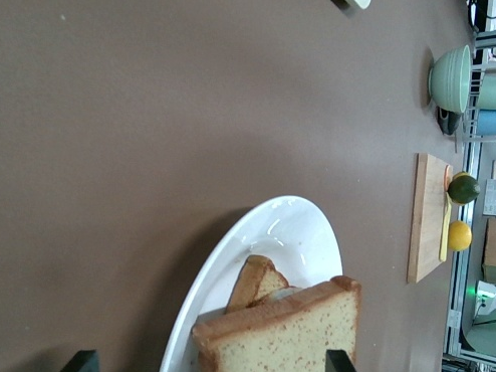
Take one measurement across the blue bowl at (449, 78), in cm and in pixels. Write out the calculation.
Real size ≈ 10.3 cm
Edge pixels: (447, 110), (451, 51)
Size in pixels = √((451 - 447)² + (110 - 51)²) = 59 px
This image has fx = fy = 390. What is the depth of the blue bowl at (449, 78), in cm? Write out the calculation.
Depth = focal length × real size / size in pixels = 390 × 10.3 / 59 = 68.1 cm
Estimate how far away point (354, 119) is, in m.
0.425
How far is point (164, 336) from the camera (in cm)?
21.5
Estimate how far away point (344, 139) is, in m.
0.405
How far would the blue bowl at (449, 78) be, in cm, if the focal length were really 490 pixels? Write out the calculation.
Depth = focal length × real size / size in pixels = 490 × 10.3 / 59 = 85.5 cm
